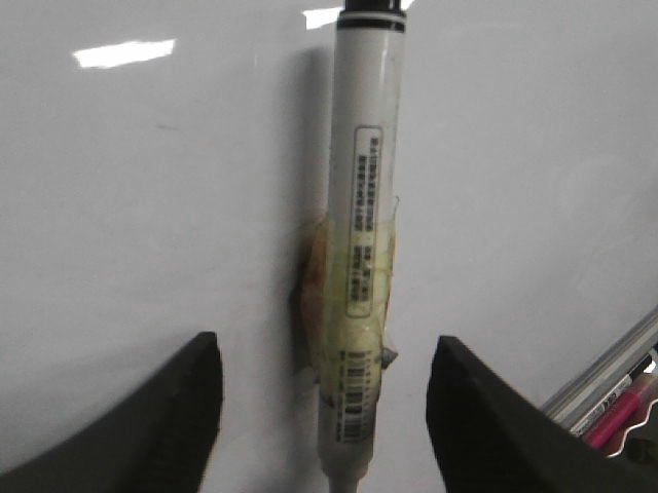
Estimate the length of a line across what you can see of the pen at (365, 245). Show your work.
Actual size: about 1.4 cm
Opposite edges: (325, 244), (392, 247)
Size in the image = sqrt((392 - 325)^2 + (247 - 244)^2) = 67 px
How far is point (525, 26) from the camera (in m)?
0.168
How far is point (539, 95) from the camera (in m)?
0.181
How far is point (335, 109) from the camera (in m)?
0.102
